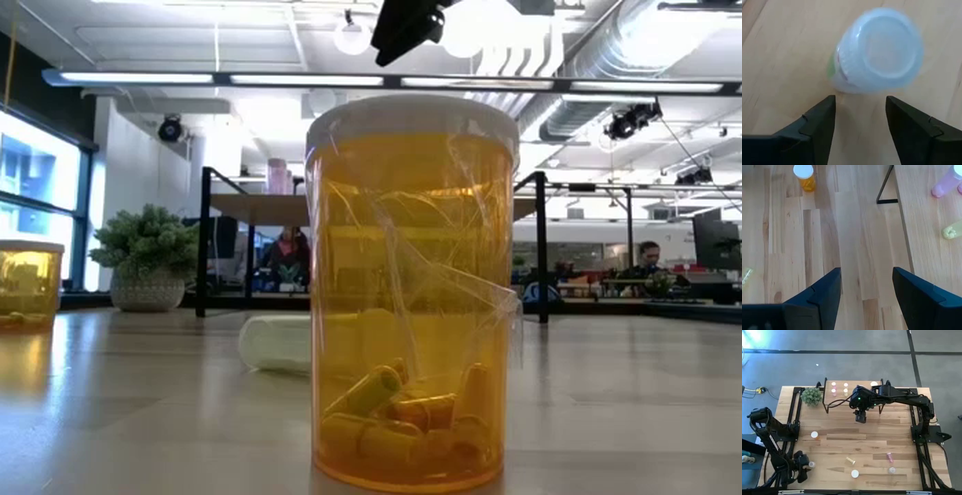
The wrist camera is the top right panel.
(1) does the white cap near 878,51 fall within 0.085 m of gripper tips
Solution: Yes.
